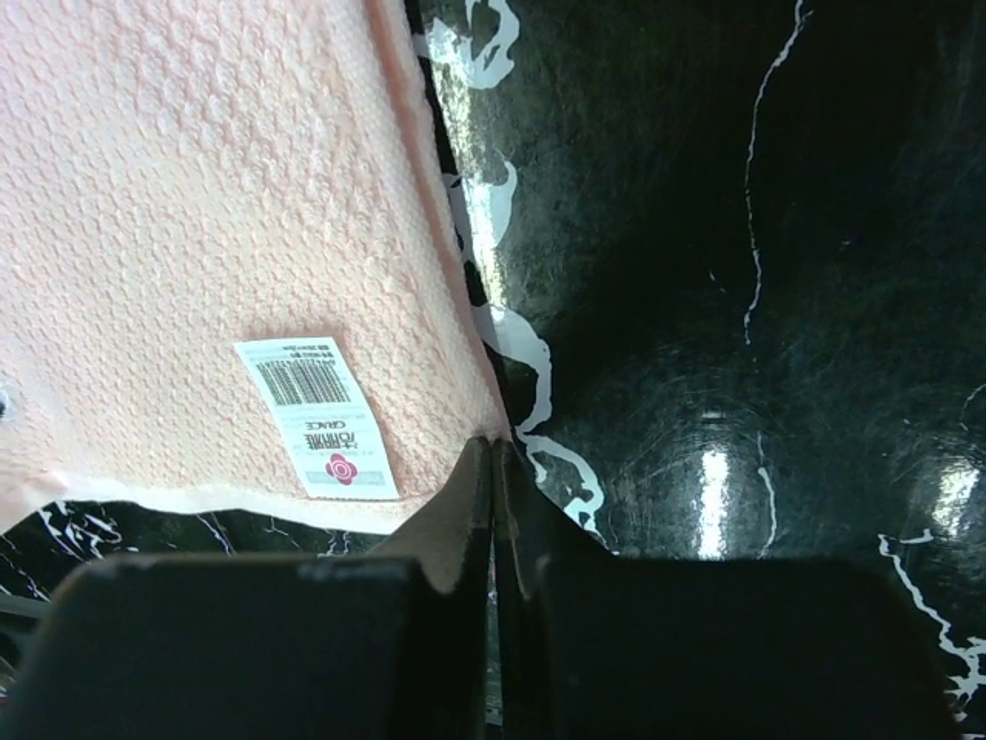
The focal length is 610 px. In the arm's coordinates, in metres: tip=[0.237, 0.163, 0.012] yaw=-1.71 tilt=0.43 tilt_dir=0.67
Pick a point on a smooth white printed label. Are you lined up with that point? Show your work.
Smooth white printed label: pixel (316, 401)
Where the gripper would land: (494, 450)
Gap right in the image ≈ -0.047 m
Gap up in the image ≈ 0.009 m
Image right, in the arm's axes = (cos(yaw), sin(yaw)) = (cos(-1.71), sin(-1.71)) = (-0.139, -0.990)
Image up, in the arm's axes = (-sin(yaw), cos(yaw)) = (0.990, -0.139)
Move = gap right × image right + gap up × image up = -0.047 × (-0.139, -0.990) + 0.009 × (0.990, -0.139) = (0.015, 0.045) m
Target = tip + move = (0.237, 0.163) + (0.015, 0.045) = (0.252, 0.208) m
Distance to move = √(0.015² + 0.045²) = 0.047 m
Lined up (within 0.02 m)? 0.047 ≥ 0.02, so no
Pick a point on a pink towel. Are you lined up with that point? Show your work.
Pink towel: pixel (221, 176)
Where the gripper would land: (494, 450)
Gap right in the image ≈ -0.058 m
Gap up in the image ≈ 0.066 m
Image right, in the arm's axes = (cos(yaw), sin(yaw)) = (cos(-1.71), sin(-1.71)) = (-0.139, -0.990)
Image up, in the arm's axes = (-sin(yaw), cos(yaw)) = (0.990, -0.139)
Move = gap right × image right + gap up × image up = -0.058 × (-0.139, -0.990) + 0.066 × (0.990, -0.139) = (0.073, 0.048) m
Target = tip + move = (0.237, 0.163) + (0.073, 0.048) = (0.310, 0.211) m
Distance to move = √(0.073² + 0.048²) = 0.087 m
Lined up (within 0.02 m)? 0.087 ≥ 0.02, so no
